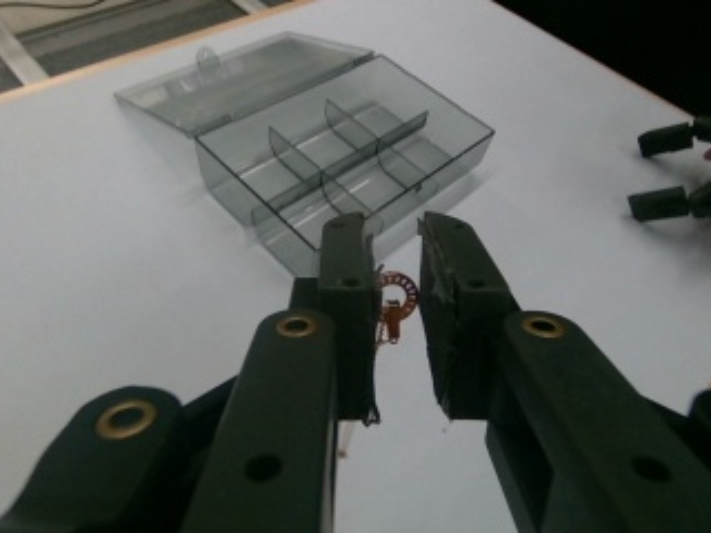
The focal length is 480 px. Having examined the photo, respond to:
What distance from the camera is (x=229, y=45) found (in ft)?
1.529

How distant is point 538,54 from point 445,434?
1.471ft

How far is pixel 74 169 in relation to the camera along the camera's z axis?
1.138 ft

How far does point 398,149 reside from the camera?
15.64 inches

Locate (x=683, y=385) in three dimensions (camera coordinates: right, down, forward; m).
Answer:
(0.216, 0.078, 0.311)

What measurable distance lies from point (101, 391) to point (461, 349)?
0.776 ft

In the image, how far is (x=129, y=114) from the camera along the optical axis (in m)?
0.391

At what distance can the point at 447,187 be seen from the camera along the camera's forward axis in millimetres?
388

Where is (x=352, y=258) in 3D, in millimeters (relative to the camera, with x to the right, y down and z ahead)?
(-1, -1, 92)

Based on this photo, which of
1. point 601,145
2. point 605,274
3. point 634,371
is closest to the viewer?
point 634,371

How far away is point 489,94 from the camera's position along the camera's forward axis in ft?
1.549

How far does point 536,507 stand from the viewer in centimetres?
6.6

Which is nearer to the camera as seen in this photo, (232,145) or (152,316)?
(152,316)

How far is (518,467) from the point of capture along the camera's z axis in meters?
0.073

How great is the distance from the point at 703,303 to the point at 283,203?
1.050ft

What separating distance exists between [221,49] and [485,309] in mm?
460

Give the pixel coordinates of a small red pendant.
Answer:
(396, 300)

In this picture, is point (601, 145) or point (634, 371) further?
point (601, 145)
